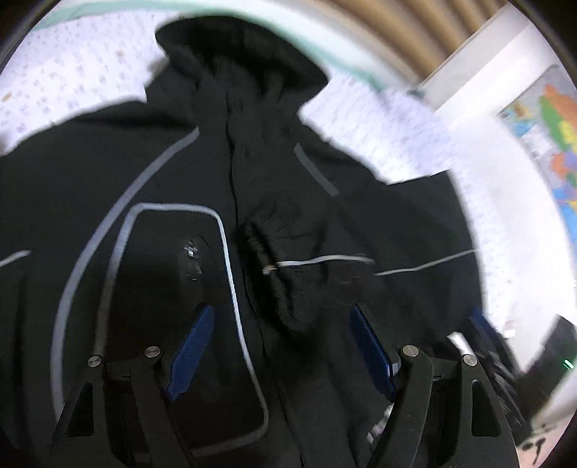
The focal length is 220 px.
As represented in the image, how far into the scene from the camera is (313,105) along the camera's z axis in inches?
13.96

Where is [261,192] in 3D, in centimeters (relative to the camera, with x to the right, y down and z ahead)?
(-2.0, -4.5, 19.4)

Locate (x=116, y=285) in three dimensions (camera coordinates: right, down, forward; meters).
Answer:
(-0.105, 0.026, 0.108)

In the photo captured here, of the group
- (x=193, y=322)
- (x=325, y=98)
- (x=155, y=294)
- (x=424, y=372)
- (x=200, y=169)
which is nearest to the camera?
(x=424, y=372)

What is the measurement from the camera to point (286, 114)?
0.243m

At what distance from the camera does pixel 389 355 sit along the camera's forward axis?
0.068 m

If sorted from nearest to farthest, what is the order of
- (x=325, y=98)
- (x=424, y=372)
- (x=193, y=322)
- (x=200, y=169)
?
(x=424, y=372) → (x=193, y=322) → (x=200, y=169) → (x=325, y=98)

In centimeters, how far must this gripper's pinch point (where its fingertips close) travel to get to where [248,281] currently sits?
4.6

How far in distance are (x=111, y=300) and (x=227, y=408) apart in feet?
0.334

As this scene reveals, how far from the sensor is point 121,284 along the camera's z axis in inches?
4.36

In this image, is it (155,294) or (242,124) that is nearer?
(155,294)

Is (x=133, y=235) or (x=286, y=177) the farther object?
(x=286, y=177)

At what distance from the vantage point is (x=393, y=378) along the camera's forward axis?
0.061 meters

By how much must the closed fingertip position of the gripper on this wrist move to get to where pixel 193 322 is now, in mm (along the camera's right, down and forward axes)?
(-39, 0, -43)

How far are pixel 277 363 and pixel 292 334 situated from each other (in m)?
0.025

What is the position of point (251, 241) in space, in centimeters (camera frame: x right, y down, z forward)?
(-2.5, -0.2, 16.8)

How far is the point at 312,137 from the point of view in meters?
0.248

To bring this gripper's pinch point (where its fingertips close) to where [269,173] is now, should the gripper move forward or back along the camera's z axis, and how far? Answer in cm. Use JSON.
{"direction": "forward", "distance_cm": 7.4}

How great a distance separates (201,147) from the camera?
0.587ft

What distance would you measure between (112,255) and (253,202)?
0.121 meters

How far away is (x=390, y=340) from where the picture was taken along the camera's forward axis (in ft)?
0.252

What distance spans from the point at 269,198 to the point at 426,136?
70.1 centimetres

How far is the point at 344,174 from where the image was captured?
25.9cm

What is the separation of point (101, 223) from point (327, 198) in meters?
0.209

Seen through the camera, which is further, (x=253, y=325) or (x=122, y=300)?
(x=253, y=325)

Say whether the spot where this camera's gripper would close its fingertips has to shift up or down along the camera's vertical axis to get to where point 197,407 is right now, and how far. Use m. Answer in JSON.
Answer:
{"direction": "down", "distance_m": 0.070}
